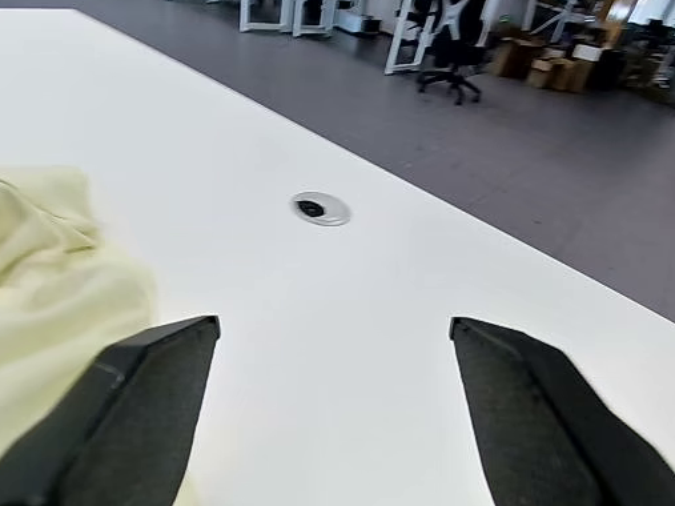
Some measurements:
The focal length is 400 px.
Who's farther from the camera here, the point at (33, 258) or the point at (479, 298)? the point at (479, 298)
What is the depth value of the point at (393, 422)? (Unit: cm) 22.2 centimetres
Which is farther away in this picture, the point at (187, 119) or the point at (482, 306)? the point at (187, 119)
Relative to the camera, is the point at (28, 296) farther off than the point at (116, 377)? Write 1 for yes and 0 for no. 1
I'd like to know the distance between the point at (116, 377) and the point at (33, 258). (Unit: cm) 25.4 centimetres
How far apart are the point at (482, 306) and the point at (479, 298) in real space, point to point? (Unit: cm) 0.9 centimetres
